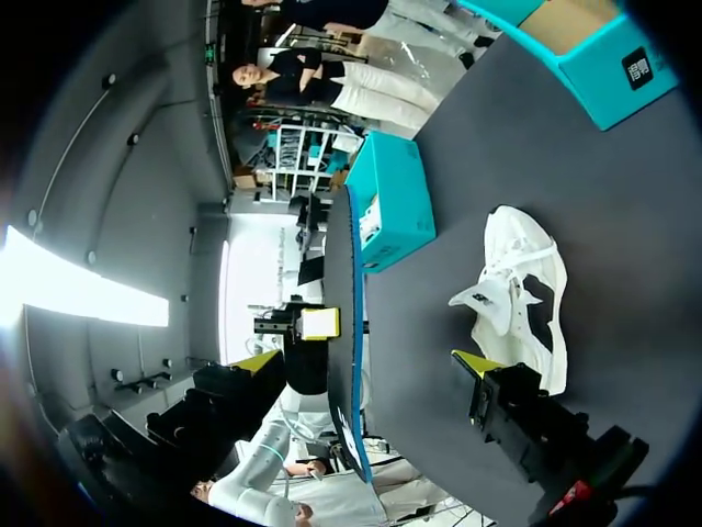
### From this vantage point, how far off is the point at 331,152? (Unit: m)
about 3.60 m

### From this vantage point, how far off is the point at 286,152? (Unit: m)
about 3.19 m

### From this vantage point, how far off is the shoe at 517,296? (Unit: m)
about 0.22 m

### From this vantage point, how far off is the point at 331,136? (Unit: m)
about 3.17 m

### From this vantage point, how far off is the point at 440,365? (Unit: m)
about 0.47 m

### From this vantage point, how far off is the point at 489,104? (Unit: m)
about 0.32 m

